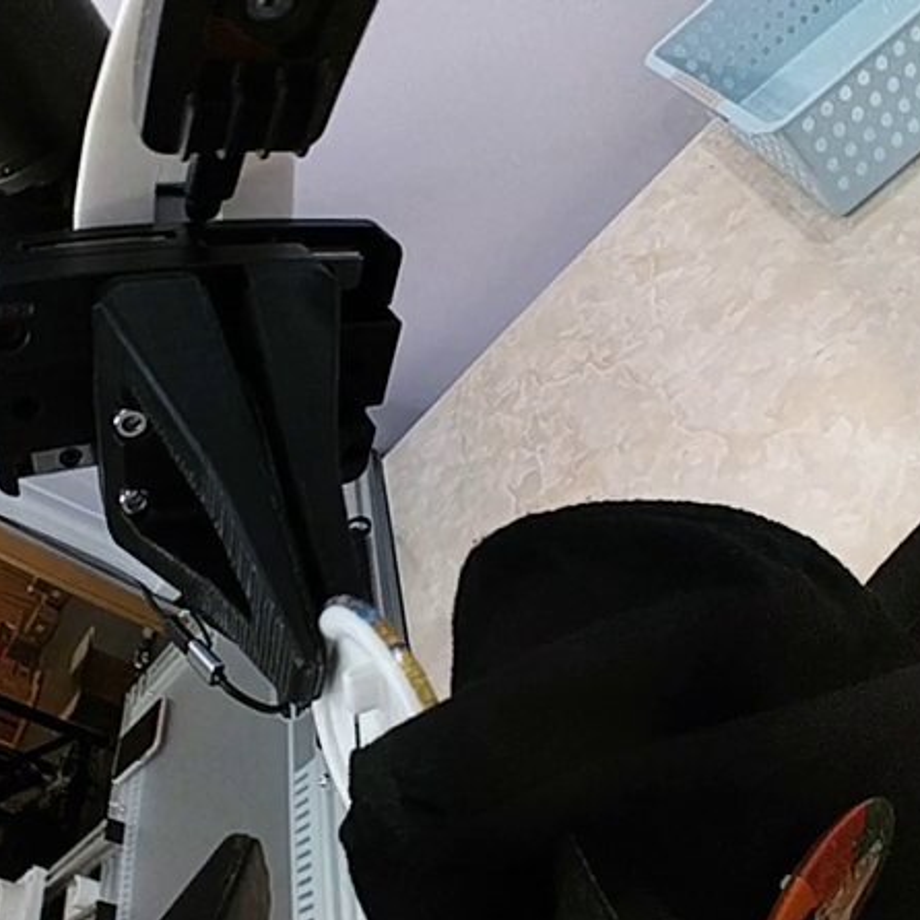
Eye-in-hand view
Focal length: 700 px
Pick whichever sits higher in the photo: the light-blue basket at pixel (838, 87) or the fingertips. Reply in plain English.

In the photo, the light-blue basket at pixel (838, 87) appears higher than the fingertips.

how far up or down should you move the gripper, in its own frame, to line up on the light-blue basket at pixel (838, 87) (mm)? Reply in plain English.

For the arm to point straight at the light-blue basket at pixel (838, 87), its up/down shift in the gripper's frame is 166 mm up.

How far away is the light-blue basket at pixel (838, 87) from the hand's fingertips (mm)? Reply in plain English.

The light-blue basket sits 395 mm from the gripper's fingertips.

